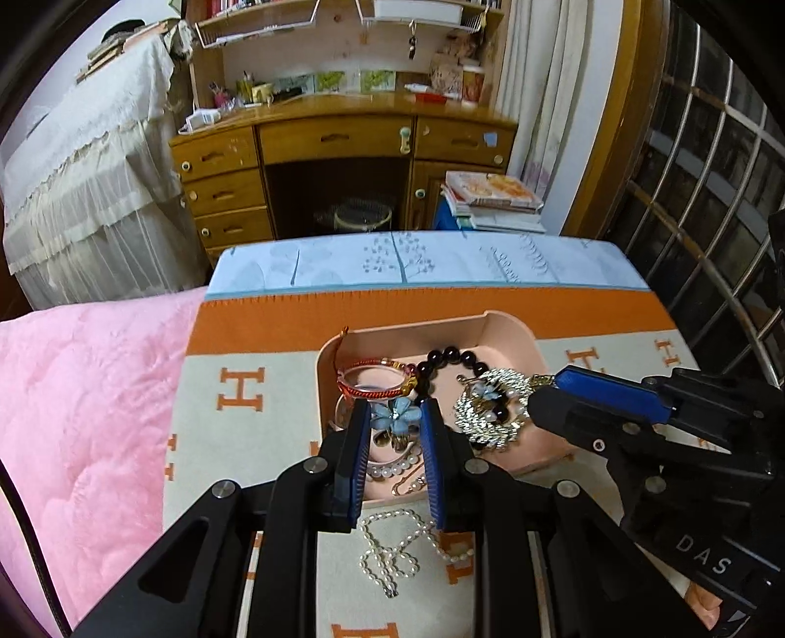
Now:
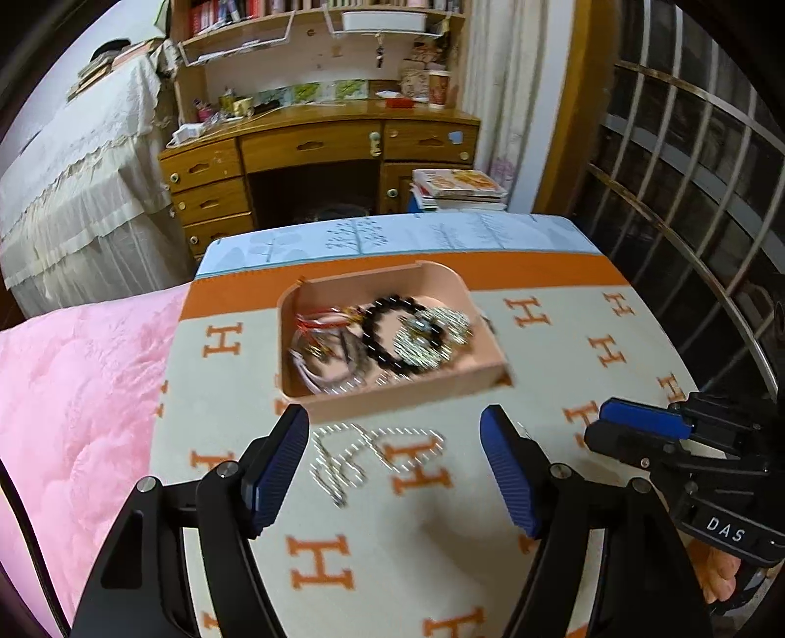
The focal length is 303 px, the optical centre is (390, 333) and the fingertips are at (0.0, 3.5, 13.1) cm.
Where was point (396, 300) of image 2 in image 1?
[453, 353]
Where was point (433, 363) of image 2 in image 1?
[501, 441]
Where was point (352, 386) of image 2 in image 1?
[406, 466]
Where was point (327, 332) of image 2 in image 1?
[377, 399]
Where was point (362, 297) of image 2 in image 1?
[414, 348]
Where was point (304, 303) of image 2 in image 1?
[345, 353]
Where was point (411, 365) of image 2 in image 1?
[474, 442]
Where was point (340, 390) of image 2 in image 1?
[392, 472]
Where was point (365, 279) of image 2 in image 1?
[421, 329]
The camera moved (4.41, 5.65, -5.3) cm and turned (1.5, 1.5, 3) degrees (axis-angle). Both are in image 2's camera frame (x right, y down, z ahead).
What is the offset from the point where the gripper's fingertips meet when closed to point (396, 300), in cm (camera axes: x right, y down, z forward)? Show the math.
In image 1: (453, 353)
Lens distortion: small
With the camera's turn undone = (453, 353) rotated by (-1.5, -1.5, -3) degrees = (446, 358)
Disparity in y = 358 - 300 = 58 px
Pixels from centre = 358 - 333 = 25 px
Depth = (focal length × move down - pixels from centre × move ahead) / disparity = (303 × 5.65 - 25 × (-5.3)) / 58 = (1711.95 - (-132.5)) / 58 = 1844.45 / 58 = 31.8 cm
Right of the camera = (x - centre x) × depth / focal length = (396 - 390) × 31.8 / 303 = 0.6 cm
Down from the camera = (y - centre y) × depth / focal length = (300 - 333) × 31.8 / 303 = -3.5 cm
Offset = (right, down, depth) - fingertips = (0.6, -3.5, 31.8) - (0.0, 3.5, 13.1) = (0.6, -7.0, 18.7) cm
Would the fingertips close on that exact spot? no
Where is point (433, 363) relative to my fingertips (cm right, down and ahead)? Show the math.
In image 1: (501, 441)
Lens distortion: too large to triangulate
Depth by eye ≈ 25.7 cm
Right of the camera = (x - centre x) × depth / focal length = (433 - 390) × 25.7 / 303 = 3.6 cm
Down from the camera = (y - centre y) × depth / focal length = (363 - 333) × 25.7 / 303 = 2.5 cm
Offset = (right, down, depth) - fingertips = (3.6, 2.5, 25.7) - (0.0, 3.5, 13.1) = (3.6, -1.0, 12.6) cm
Would the fingertips close on that exact spot? no
